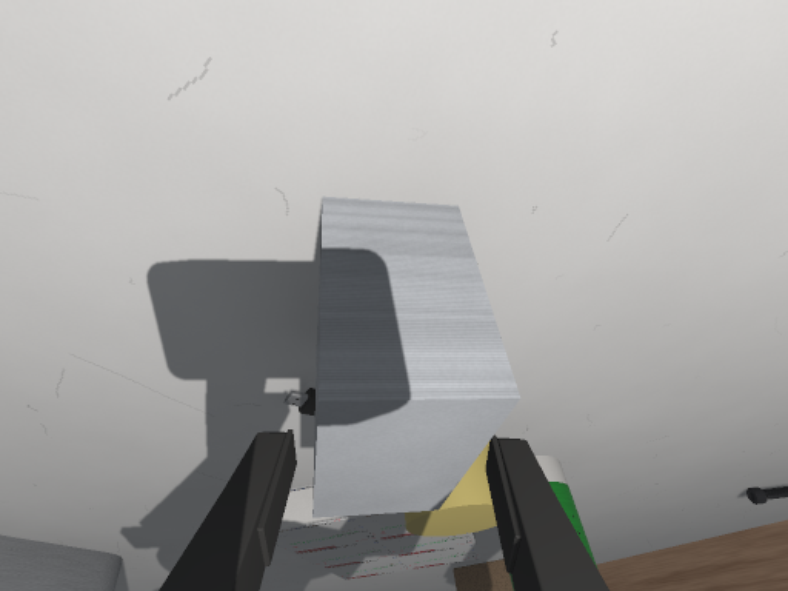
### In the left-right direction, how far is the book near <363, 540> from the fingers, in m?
Probably 0.020 metres to the left.

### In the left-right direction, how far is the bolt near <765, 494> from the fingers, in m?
Probably 0.299 metres to the right.

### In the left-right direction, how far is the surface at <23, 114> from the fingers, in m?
Probably 0.073 metres to the left.

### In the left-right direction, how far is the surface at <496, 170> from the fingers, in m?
Probably 0.025 metres to the right.

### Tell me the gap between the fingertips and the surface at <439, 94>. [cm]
Roughly 7.9 centimetres.

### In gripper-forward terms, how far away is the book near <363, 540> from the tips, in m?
0.100 metres.

